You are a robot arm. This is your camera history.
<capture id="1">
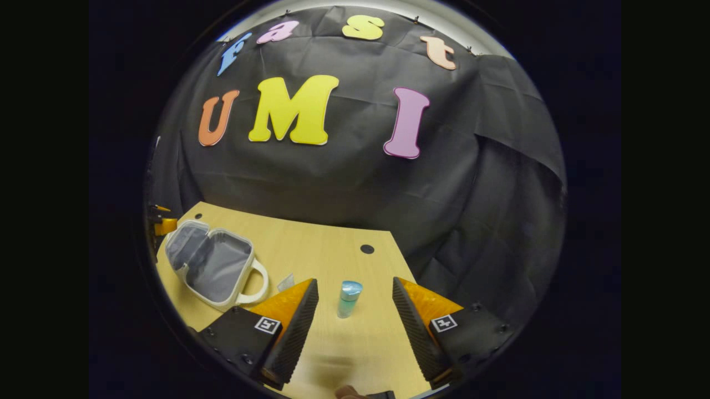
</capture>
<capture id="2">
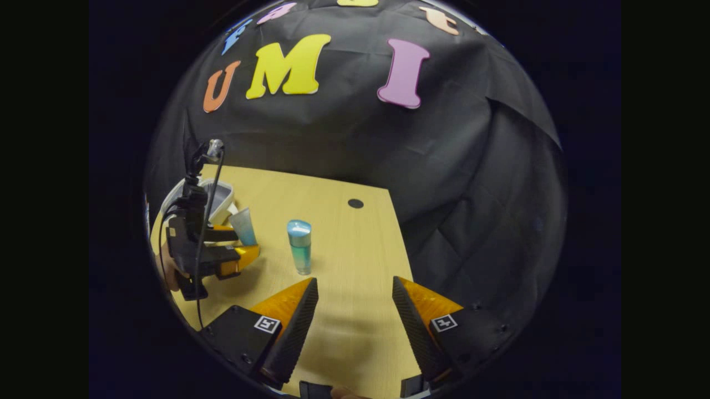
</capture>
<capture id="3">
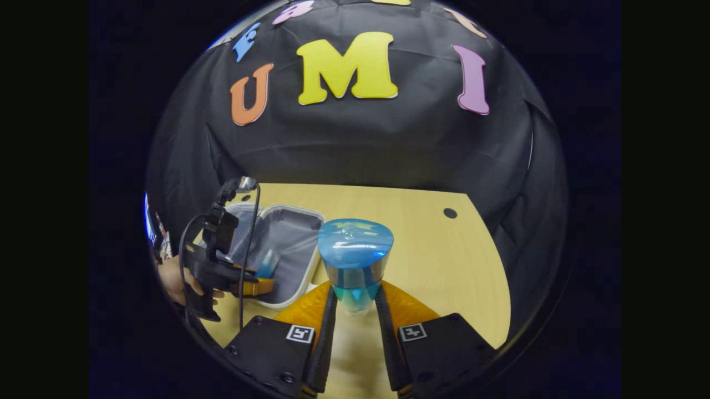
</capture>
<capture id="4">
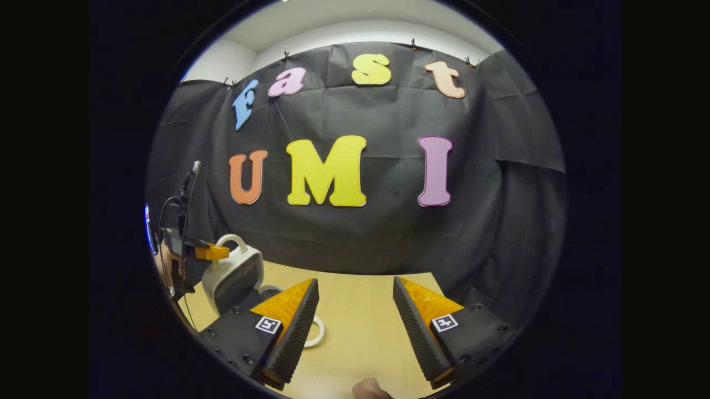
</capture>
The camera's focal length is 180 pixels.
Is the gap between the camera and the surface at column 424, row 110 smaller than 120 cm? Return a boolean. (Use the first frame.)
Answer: true
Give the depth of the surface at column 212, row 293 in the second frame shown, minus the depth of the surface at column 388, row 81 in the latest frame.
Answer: -33.1 cm
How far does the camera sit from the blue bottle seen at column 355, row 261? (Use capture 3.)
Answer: 8.4 cm
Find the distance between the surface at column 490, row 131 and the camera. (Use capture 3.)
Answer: 47.6 cm
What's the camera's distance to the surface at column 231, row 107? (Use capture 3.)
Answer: 55.6 cm
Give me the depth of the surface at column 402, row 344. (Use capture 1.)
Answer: 33.0 cm
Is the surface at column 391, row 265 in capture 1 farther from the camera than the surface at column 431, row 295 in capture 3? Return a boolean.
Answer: true
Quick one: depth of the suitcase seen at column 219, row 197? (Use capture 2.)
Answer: 45.9 cm
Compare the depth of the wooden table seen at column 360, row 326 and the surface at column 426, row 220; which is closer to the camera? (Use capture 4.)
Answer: the wooden table seen at column 360, row 326
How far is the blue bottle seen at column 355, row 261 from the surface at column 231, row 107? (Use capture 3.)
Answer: 95.2 cm
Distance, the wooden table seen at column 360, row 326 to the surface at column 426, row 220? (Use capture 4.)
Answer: 53.7 cm
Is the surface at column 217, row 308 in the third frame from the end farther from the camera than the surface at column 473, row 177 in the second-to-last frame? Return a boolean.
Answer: false
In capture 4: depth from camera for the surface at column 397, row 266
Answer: 78.9 cm
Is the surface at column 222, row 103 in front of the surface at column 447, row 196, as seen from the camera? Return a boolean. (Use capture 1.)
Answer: true
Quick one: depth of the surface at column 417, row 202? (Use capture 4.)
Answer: 70.5 cm
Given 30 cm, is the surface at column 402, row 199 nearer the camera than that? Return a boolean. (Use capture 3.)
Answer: false
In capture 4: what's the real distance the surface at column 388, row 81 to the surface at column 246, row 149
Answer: 80.0 cm
